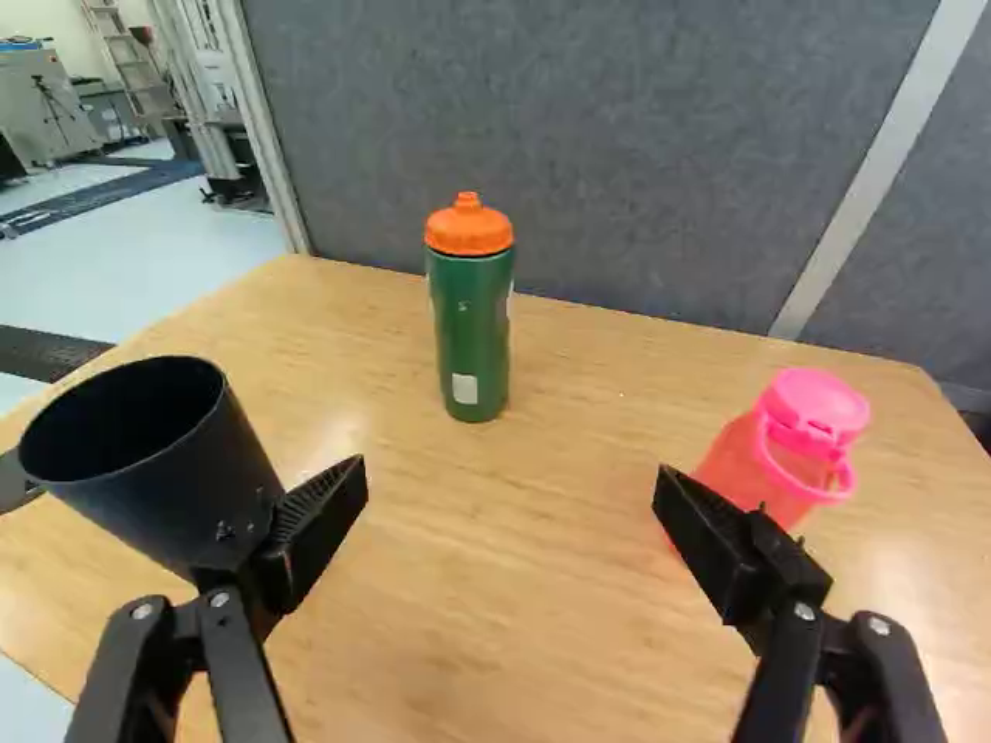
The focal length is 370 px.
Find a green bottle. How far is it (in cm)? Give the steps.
Pixel: (473, 333)
Edges: (469, 192), (469, 421)
Size in the image = 421 - 192 = 229 px
Physical size ≈ 21.9 cm
Distance from the camera = focal length × physical size / size in the image = 370 × 21.9 / 229 = 35.4 cm
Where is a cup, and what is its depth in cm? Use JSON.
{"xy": [147, 463], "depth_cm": 16.2}
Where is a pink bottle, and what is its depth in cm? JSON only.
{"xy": [776, 457], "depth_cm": 20.4}
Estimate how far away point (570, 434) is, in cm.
40.0
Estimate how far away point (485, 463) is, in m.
0.370
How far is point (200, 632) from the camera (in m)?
0.096
